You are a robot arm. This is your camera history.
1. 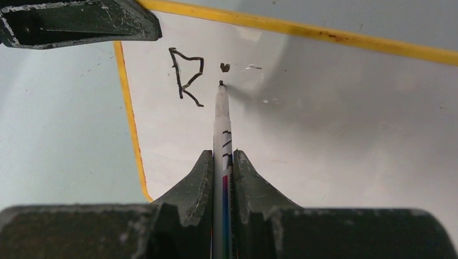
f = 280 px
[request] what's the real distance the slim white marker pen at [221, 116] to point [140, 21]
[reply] 7.2cm
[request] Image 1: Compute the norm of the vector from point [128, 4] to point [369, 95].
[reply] 14.7cm
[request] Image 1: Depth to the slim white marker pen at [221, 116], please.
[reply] 15.7cm
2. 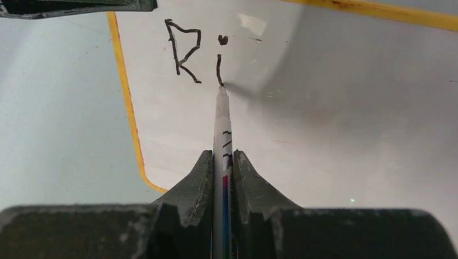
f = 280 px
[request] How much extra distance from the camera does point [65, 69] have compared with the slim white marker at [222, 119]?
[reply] 19.2cm
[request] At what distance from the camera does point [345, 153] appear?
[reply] 19.5cm
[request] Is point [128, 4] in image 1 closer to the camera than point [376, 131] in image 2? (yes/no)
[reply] yes
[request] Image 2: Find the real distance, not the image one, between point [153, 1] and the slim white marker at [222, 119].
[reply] 7.9cm
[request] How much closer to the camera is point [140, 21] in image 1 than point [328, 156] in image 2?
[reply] 4.4cm
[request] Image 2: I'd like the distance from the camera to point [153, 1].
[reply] 15.7cm
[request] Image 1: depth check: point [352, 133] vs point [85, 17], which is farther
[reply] point [352, 133]
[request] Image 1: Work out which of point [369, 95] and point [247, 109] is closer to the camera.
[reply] point [369, 95]
